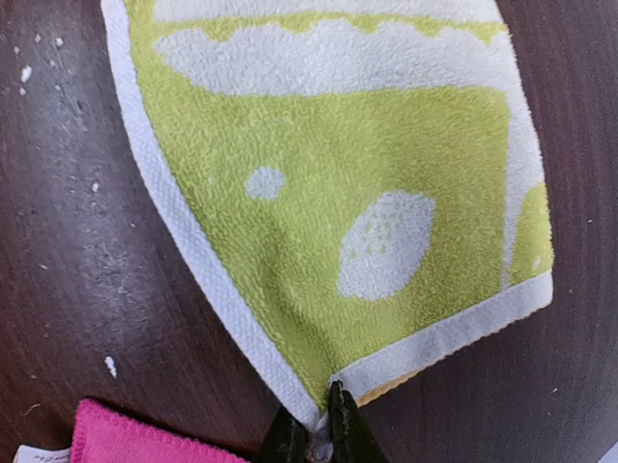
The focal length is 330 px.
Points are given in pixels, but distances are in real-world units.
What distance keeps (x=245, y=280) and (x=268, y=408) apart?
2.12 inches

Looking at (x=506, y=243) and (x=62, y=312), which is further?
(x=506, y=243)

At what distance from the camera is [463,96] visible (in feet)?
0.312

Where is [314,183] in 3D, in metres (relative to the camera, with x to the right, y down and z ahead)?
(0.000, -0.013, 0.092)

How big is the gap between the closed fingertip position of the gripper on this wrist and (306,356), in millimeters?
16

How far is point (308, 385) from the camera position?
3.79 inches

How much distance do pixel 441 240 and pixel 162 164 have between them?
0.089 meters

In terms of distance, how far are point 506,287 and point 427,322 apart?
0.037 m

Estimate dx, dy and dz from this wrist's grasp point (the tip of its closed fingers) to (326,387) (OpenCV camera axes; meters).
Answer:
(0.003, -0.003, 0.007)

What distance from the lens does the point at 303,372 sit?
97mm

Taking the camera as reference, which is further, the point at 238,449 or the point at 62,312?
the point at 238,449

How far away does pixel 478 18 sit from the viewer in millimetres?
92

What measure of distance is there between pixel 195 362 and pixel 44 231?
6.7cm

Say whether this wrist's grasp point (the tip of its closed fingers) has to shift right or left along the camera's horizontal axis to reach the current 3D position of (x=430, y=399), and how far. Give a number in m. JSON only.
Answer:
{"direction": "right", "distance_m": 0.049}

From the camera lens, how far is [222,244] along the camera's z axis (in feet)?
0.290

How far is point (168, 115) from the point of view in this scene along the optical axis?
80 millimetres

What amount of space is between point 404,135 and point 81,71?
10.3 centimetres

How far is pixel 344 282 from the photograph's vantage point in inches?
3.89

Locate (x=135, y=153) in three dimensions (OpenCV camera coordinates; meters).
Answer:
(-0.050, -0.021, 0.081)

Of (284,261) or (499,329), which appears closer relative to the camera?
(284,261)

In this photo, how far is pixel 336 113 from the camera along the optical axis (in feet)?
0.294

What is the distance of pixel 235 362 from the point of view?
0.101 meters

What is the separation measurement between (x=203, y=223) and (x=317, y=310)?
0.043 metres

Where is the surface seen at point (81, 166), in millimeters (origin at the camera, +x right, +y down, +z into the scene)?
(-70, -19, 81)

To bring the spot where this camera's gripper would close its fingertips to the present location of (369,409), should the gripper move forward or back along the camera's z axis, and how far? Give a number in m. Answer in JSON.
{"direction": "forward", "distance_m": 0.024}
